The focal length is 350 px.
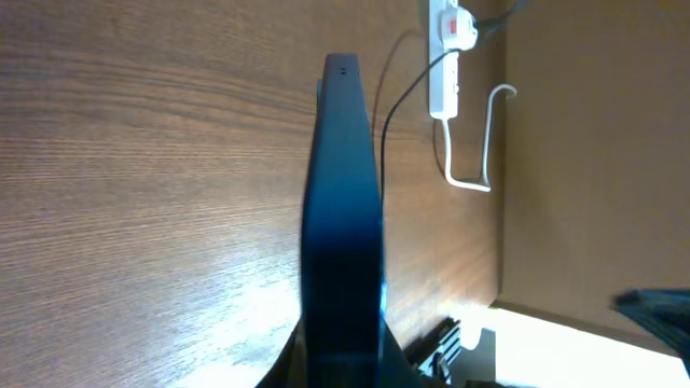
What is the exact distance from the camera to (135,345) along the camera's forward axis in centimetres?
22.8

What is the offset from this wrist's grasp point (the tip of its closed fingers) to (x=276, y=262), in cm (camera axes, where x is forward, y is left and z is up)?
(22.3, 6.2, -2.8)

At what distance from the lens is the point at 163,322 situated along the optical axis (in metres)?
0.241

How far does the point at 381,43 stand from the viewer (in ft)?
1.431

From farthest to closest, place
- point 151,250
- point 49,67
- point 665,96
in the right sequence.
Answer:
point 665,96, point 151,250, point 49,67

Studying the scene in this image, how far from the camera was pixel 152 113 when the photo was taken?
0.231 metres

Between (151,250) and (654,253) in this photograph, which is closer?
(151,250)

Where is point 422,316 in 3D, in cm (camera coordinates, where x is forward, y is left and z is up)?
(55.7, -12.1, -19.4)

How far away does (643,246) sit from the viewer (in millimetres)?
729

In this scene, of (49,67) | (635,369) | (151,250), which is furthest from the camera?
(635,369)

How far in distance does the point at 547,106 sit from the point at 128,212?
88.9cm

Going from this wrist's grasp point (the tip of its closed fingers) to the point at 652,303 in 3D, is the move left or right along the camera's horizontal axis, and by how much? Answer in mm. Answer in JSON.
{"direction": "right", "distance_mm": 163}

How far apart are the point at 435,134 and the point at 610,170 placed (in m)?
0.475

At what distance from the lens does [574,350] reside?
0.821 m

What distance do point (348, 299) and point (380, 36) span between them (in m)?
0.436

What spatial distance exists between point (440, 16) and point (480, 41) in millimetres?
249

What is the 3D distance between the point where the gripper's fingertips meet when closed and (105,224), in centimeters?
18.8

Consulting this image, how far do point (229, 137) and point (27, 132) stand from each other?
12.1cm

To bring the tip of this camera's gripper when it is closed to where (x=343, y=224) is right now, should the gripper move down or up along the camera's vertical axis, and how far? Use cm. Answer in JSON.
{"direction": "up", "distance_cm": 2.9}

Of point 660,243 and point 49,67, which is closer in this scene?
point 49,67

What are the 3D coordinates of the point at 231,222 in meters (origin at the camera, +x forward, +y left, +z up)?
(0.281, 0.092, -0.022)

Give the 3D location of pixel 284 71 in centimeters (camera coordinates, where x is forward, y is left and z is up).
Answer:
(31.7, 5.6, 11.2)

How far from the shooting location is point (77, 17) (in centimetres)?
19.8

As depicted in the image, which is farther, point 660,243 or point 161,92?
point 660,243

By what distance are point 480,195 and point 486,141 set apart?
0.119 metres

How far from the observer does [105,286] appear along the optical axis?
0.213 metres

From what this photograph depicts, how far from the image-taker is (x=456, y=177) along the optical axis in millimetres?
641
